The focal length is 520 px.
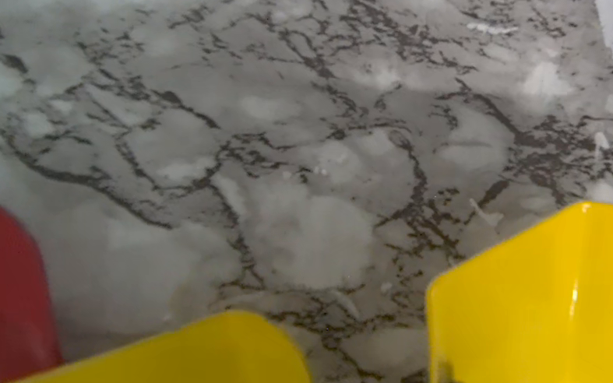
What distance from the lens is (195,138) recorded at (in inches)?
4.88

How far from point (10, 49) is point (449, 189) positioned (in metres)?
0.100

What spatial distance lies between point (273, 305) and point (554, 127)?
0.265 feet

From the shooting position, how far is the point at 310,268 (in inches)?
4.99

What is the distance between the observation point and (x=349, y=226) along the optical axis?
0.127m

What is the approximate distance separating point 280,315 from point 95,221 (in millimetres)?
44

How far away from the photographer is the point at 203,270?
126mm

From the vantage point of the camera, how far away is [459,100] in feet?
0.412

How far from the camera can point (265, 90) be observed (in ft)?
0.406

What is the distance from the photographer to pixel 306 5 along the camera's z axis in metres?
0.123

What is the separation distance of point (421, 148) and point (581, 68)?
49 mm

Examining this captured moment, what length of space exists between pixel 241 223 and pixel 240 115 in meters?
0.023

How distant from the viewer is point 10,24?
0.397 feet

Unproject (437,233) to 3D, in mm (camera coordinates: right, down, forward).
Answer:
(33, 9, 128)

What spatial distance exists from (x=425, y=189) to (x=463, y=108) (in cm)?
2.1

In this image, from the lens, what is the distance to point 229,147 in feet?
0.408

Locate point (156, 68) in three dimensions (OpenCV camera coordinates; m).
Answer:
(-0.032, -0.026, 0.123)

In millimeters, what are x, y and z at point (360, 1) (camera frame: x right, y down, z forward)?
(13, -43, 123)
